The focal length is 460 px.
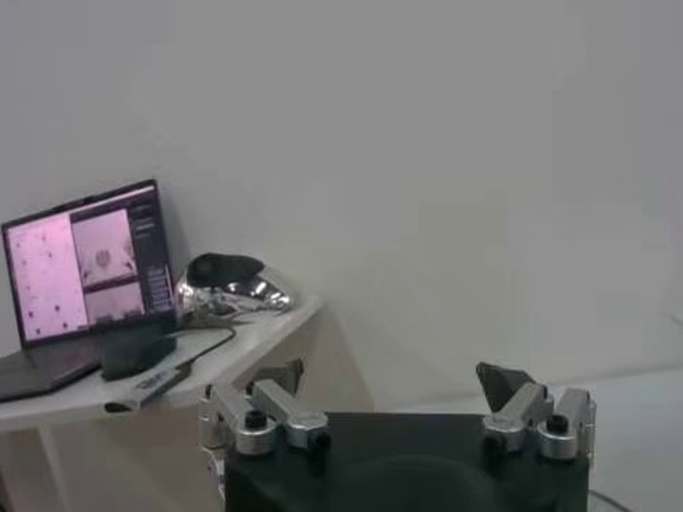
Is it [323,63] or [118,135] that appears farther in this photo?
[118,135]

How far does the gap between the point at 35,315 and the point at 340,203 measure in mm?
623

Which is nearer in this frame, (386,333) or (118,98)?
(386,333)

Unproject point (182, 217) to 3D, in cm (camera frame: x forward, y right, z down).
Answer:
(83.3, -27.9, -6.8)

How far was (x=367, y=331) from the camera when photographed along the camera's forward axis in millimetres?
767

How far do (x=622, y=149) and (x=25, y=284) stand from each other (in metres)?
1.054

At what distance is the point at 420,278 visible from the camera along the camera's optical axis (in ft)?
2.387

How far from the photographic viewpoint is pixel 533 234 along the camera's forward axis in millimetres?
669

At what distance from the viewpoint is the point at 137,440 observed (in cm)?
94.0

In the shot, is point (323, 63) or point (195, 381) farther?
point (323, 63)

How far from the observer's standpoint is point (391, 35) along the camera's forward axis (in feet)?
2.248

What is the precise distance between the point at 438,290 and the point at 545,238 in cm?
18.0

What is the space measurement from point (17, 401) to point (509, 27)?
0.811 meters

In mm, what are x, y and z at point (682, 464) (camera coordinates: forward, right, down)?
(443, 353, 216)

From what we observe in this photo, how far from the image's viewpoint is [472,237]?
2.281ft

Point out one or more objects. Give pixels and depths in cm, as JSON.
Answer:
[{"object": "laptop", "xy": [82, 263], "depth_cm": 86.0}]

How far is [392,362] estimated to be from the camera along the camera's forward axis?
2.500 feet

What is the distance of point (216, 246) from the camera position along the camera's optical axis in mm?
823
